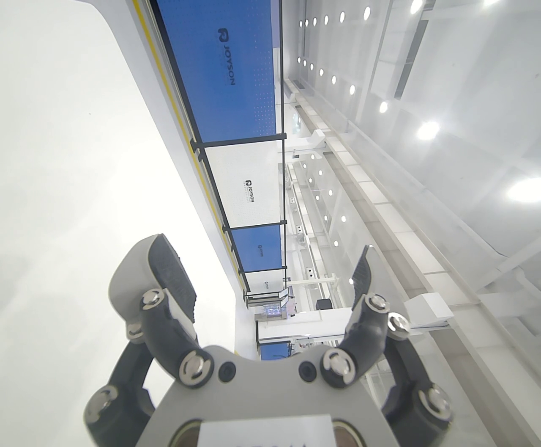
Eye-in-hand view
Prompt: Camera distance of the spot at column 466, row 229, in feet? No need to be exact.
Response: approximately 10 feet

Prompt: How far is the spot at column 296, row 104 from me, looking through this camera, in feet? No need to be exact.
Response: approximately 24 feet

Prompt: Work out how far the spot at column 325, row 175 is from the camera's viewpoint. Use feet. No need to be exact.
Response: approximately 21 feet

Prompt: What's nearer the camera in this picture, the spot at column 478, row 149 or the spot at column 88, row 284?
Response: the spot at column 88, row 284

